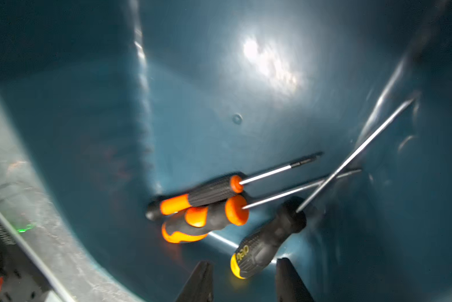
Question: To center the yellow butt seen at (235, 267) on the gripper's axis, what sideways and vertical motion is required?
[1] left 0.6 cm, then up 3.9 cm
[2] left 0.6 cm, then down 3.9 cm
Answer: [2]

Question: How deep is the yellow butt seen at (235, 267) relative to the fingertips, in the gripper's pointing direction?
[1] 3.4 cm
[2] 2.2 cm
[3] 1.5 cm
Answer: [1]

